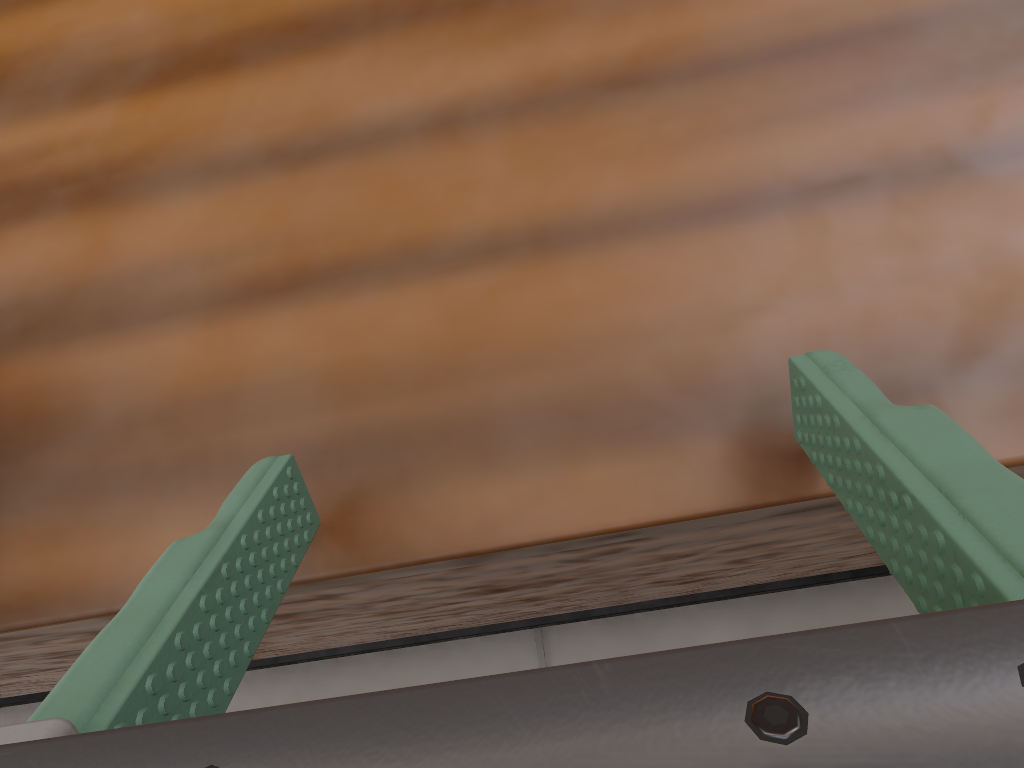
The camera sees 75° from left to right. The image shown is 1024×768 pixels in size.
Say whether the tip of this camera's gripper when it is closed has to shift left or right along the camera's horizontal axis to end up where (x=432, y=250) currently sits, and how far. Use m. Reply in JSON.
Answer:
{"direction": "left", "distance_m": 0.028}

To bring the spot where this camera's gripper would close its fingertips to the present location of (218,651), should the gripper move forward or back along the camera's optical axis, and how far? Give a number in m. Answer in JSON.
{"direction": "back", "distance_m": 0.037}

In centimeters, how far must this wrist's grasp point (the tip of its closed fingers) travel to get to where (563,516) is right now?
1.9

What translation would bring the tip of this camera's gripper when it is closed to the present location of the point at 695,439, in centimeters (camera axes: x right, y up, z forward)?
(3.7, 0.1, 0.6)

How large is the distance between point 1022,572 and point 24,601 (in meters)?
0.21

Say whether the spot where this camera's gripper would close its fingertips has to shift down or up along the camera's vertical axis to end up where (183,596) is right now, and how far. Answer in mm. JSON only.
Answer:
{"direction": "down", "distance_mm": 22}

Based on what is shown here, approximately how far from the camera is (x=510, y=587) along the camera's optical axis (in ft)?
1.47

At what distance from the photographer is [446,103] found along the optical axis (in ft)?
0.69

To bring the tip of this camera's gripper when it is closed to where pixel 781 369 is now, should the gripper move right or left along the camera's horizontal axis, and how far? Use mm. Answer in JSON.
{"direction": "right", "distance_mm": 58}

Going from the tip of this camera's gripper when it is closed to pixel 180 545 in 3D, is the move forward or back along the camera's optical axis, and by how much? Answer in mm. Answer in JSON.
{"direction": "back", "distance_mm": 25}

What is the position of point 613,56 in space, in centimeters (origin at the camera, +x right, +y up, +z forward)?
(3.1, 9.9, 20.3)

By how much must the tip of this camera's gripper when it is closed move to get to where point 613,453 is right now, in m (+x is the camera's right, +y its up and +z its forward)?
(0.018, -0.003, 0.008)

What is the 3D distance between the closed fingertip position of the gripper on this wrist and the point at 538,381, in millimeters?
23

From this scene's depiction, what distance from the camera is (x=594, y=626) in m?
0.92

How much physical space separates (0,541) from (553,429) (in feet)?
0.51

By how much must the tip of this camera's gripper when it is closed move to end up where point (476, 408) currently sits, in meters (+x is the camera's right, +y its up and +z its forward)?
(-0.015, 0.008, 0.019)

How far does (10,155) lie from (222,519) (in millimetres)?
195

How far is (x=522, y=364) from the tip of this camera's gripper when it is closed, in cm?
2.8

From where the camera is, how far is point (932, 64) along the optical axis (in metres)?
0.18

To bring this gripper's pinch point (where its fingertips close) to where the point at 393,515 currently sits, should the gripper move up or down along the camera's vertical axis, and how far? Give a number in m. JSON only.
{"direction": "down", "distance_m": 0.019}
